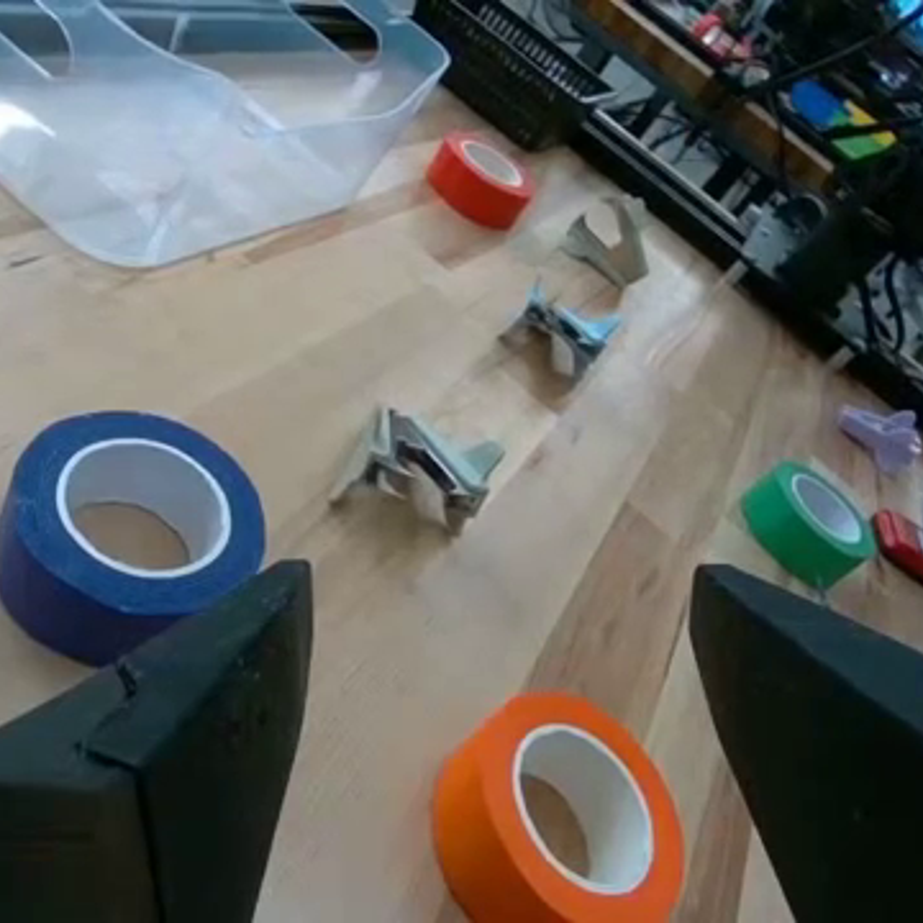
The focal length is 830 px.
In this image, the farther of the green tape roll @ column 808, row 516 and the orange-red tape roll @ column 557, row 801 from the gripper's fingertips is the green tape roll.
If the robot picked up the green tape roll @ column 808, row 516, it would carry it to the blue-purple tape roll @ column 129, row 534 by moving it to the left in the frame.
Along the image's vertical axis, the blue-purple tape roll @ column 129, row 534 is displaced from the orange-red tape roll @ column 557, row 801 in this direction: up.
